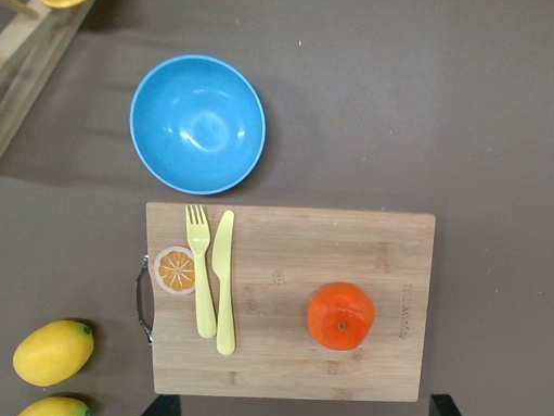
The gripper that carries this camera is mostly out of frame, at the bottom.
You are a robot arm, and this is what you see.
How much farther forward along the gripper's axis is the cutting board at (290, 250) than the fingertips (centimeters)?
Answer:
~32.5 centimeters
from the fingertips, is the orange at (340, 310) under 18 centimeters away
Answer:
no
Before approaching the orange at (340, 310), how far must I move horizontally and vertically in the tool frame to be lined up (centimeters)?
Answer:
1.8 centimeters to the right; 3.1 centimeters down
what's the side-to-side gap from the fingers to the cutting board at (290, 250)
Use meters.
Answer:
0.040 meters to the left
